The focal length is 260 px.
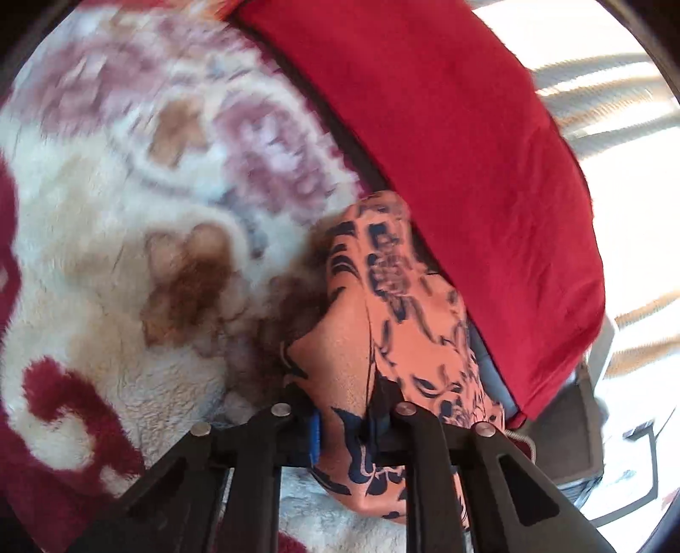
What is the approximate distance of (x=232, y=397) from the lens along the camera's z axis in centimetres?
11.5

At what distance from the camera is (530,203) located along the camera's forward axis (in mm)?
406

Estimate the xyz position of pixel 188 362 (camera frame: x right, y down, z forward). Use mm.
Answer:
(-70, 32, 103)

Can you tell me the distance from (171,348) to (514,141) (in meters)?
0.61

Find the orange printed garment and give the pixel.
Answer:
(382,340)

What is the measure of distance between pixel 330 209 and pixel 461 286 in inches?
11.88

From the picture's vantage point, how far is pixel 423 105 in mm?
345

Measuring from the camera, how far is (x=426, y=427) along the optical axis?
0.233 feet

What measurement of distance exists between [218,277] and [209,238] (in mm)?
23

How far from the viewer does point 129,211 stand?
8.8 cm

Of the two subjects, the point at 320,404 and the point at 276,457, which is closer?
the point at 276,457

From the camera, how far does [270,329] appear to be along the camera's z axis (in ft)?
0.49

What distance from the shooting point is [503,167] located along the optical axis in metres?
0.39

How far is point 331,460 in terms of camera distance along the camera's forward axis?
8.6 cm

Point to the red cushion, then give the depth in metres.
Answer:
(446,149), 0.370 metres

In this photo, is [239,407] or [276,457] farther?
[239,407]

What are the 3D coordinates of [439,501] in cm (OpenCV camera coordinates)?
(2.4, 4.9, 4.4)

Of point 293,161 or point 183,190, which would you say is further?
point 293,161

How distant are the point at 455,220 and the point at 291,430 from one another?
1.390ft

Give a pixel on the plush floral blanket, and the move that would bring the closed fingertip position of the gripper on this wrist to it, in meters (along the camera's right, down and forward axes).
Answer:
[127,213], offset (-0.098, -0.072, -0.043)
